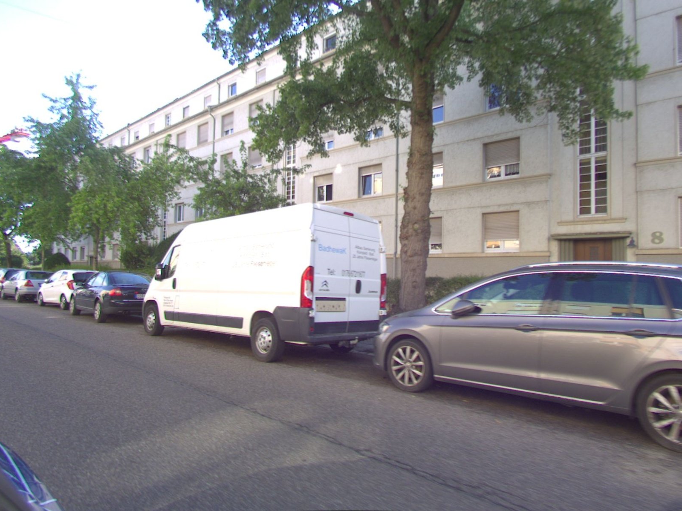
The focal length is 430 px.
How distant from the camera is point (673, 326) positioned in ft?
11.6

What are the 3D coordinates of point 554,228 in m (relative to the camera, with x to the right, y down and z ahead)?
(8.35, -1.03, 16.41)

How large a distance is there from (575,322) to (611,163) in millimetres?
14319

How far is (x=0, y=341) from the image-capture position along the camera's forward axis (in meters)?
8.45

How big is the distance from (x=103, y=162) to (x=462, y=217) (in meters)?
20.8

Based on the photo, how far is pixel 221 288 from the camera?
7.66 m

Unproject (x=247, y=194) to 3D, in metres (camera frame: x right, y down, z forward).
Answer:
(-3.69, -2.35, 16.97)

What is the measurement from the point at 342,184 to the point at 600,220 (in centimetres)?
1314

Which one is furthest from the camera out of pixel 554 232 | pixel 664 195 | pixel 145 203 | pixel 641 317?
pixel 145 203

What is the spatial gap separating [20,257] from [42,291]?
64.5 metres

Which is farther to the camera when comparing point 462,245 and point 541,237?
point 462,245

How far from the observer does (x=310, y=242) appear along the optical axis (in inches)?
246

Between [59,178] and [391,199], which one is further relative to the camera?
[59,178]

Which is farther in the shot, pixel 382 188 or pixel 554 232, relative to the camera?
pixel 382 188

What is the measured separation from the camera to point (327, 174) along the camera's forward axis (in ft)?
81.8

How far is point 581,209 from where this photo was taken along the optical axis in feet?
53.0

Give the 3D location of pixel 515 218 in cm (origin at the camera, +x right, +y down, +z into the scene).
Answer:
(728, -150, 1752)

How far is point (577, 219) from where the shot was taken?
16.1 metres

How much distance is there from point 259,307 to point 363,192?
17.4m

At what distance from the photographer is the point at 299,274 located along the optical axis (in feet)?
20.6

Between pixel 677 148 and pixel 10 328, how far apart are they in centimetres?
1995

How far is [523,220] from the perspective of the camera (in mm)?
17124

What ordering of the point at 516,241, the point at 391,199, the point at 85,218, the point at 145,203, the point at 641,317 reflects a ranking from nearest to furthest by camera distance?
1. the point at 641,317
2. the point at 516,241
3. the point at 391,199
4. the point at 85,218
5. the point at 145,203
